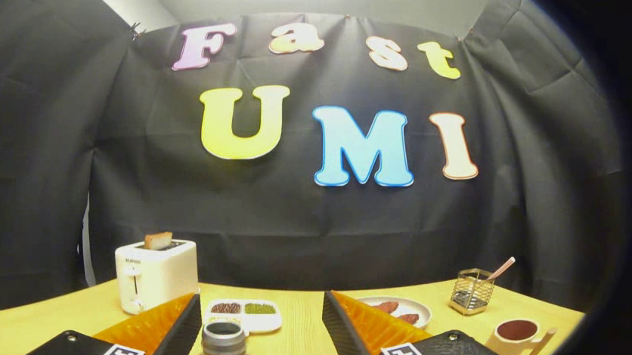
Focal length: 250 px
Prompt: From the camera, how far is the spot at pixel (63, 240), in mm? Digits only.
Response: 495

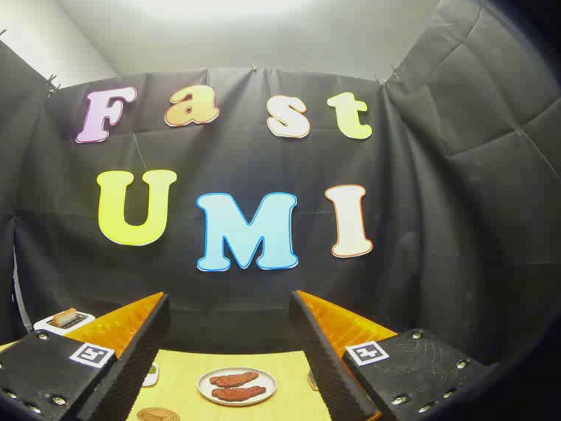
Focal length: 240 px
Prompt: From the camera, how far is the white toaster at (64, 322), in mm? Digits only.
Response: 398

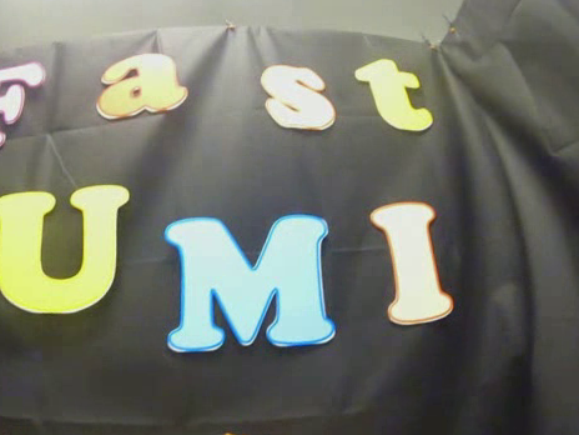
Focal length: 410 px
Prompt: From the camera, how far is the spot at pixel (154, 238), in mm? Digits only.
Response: 805

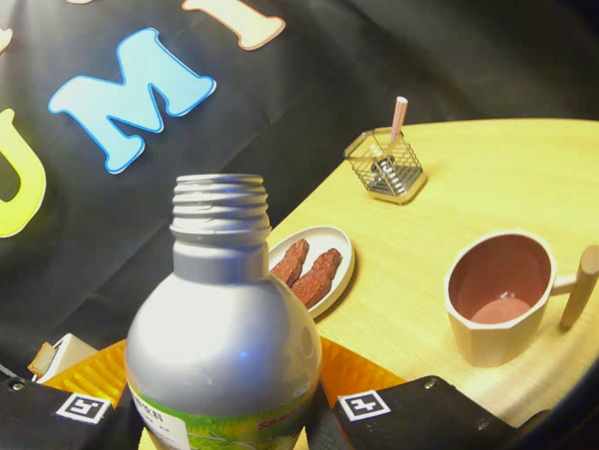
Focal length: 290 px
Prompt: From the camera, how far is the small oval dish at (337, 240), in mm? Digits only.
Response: 474

